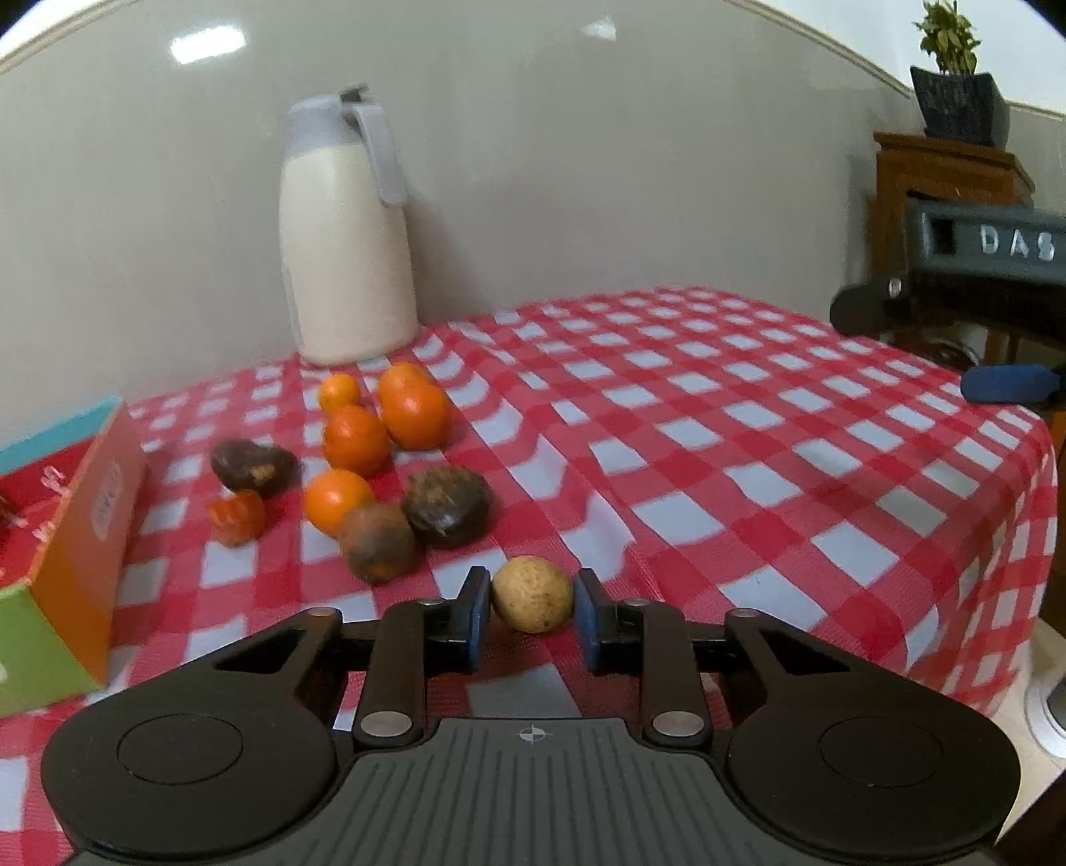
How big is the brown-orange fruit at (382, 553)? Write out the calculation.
Actual size ≈ 3.1 cm
Edges: (359, 507), (395, 578)
Size in pixels = √((395 − 359)² + (578 − 507)²) = 80 px
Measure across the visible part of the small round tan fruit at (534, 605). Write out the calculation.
Actual size ≈ 2.5 cm
Edges: (529, 555), (537, 635)
Size in pixels = √((537 − 529)² + (635 − 555)²) = 80 px
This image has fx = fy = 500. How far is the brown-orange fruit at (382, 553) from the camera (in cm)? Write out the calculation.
Distance = focal length × actual size / size in pixels = 500 × 3.1 / 80 = 19.4 cm
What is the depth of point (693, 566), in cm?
18.8
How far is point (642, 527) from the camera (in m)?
0.212
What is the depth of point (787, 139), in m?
0.673
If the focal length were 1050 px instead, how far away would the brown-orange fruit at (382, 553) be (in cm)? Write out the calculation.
Distance = focal length × actual size / size in pixels = 1050 × 3.1 / 80 = 40.7 cm
